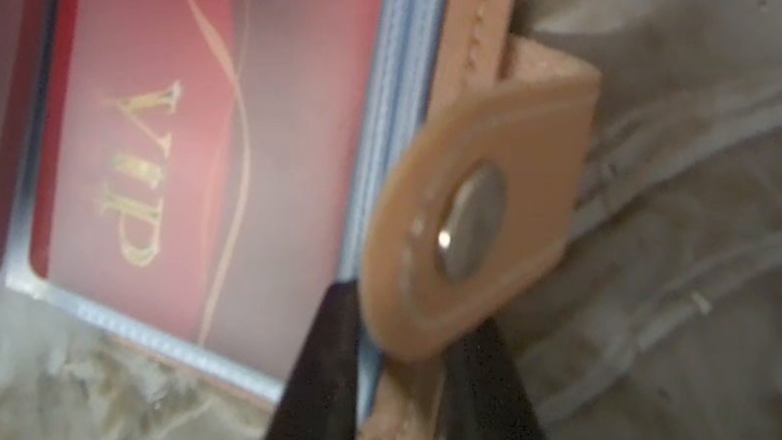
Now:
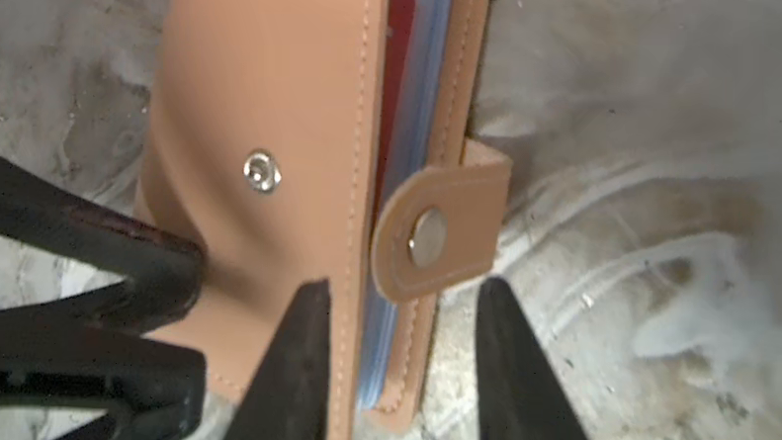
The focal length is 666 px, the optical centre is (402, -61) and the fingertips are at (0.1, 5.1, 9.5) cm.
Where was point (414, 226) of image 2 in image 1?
[451, 204]
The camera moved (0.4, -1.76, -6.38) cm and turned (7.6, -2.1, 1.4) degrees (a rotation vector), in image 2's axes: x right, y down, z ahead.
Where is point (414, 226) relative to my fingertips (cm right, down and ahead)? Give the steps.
Match in image 1: (451, 204)
Lens distortion: small, but non-square pixels can throw off triangulation
Depth by eye ≈ 11.5 cm
Right of the camera ≈ 0.2 cm
Down from the camera ≈ 4.6 cm
From the fingertips = (right, down, depth) - fingertips = (0.2, 4.6, 11.5) - (0.1, 5.1, 9.5) = (0.1, -0.5, 2.0) cm
Between the fingers? no
